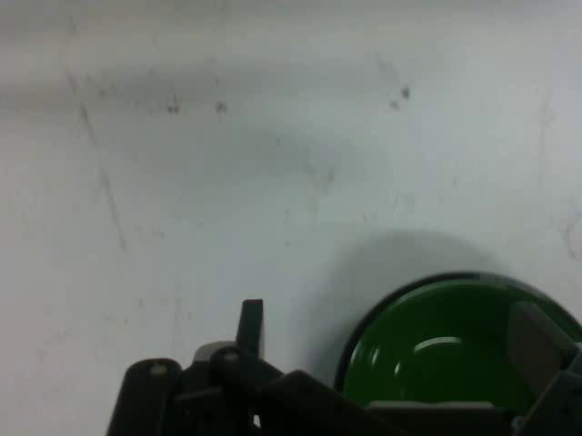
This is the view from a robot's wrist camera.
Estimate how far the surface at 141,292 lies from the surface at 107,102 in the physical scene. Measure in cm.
13.5 centimetres
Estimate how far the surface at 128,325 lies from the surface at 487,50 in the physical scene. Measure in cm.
29.7 centimetres
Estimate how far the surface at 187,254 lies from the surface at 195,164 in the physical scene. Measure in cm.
6.1 centimetres
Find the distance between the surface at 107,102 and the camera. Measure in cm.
38.4 centimetres
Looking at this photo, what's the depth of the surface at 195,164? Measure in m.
0.372 metres
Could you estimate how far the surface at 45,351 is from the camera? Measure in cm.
36.5 centimetres
